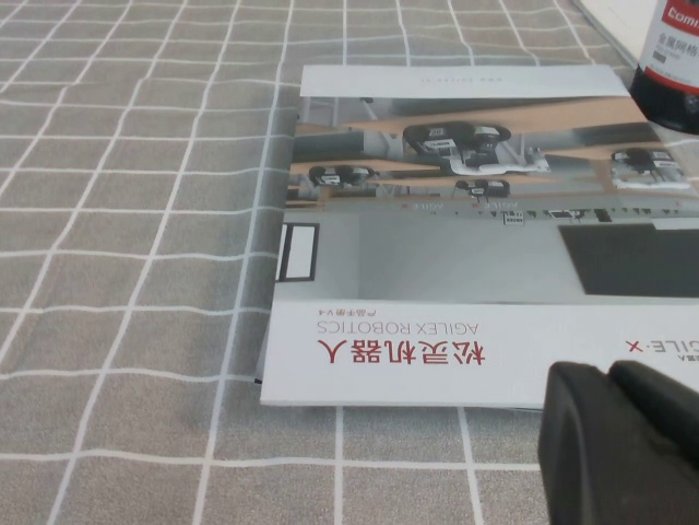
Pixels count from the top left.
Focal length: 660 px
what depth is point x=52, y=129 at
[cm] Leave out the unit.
43.9
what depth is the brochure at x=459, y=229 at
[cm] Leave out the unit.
31.6
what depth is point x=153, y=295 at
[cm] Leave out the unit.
31.7
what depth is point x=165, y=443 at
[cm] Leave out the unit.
25.4
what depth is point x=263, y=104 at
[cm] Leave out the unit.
45.9
